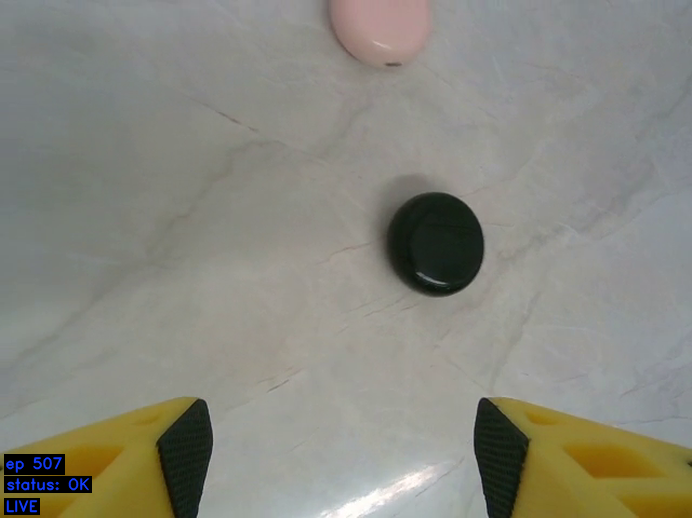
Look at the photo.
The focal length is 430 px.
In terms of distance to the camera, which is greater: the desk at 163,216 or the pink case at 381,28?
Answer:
the pink case
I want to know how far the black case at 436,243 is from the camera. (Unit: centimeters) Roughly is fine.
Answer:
19 centimetres
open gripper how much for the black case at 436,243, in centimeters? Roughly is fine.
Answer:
5 centimetres
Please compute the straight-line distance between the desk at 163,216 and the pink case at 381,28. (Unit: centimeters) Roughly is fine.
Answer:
13 centimetres
